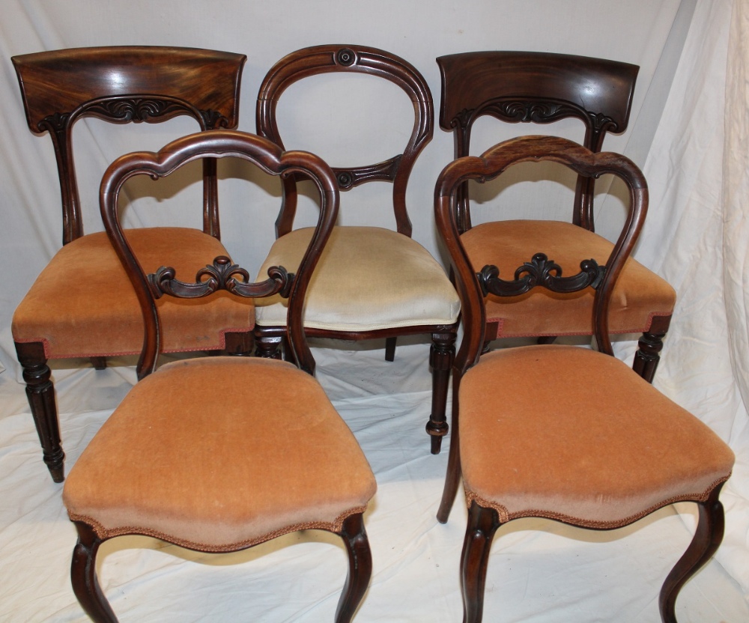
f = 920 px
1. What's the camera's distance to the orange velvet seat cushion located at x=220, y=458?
Approximately 131 centimetres
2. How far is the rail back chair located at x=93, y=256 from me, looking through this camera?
Approximately 174 centimetres
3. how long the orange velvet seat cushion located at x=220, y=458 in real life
Approximately 41 centimetres
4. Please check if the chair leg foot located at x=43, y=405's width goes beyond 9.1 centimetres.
Nope
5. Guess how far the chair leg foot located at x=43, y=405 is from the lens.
Approximately 167 centimetres
